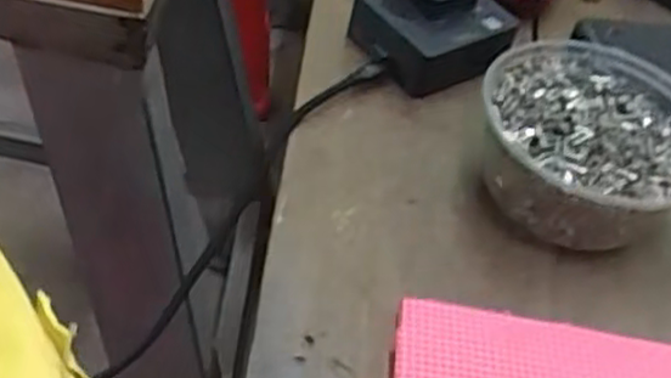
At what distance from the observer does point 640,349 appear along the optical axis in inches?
15.49

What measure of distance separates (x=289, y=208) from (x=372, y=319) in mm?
73

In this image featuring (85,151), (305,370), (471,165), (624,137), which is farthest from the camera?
(85,151)

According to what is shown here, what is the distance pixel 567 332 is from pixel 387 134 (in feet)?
0.490

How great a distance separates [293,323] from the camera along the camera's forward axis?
1.270ft

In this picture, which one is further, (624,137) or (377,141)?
(377,141)

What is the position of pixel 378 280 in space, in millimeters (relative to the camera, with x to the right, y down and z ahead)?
(20, 43, 416)

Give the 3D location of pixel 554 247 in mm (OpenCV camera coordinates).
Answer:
(107, 28, 438)

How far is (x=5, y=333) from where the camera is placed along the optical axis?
0.248 meters

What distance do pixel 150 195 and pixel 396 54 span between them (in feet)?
0.989

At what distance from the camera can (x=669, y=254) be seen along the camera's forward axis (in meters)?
0.445

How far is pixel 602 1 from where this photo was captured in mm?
621

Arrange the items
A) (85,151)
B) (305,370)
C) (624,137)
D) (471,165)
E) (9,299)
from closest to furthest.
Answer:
(9,299) → (305,370) → (624,137) → (471,165) → (85,151)

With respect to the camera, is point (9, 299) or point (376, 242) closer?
point (9, 299)

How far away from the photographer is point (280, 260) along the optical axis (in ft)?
1.354

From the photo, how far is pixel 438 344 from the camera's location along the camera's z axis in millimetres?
377

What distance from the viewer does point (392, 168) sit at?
46.5cm

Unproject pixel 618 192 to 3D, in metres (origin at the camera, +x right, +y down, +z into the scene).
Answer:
(0.125, 0.001, 0.398)

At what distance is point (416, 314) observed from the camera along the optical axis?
15.28 inches

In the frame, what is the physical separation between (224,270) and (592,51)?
2.623 ft

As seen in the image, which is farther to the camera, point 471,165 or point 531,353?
point 471,165

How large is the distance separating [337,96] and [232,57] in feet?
1.648

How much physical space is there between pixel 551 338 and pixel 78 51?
1.333ft
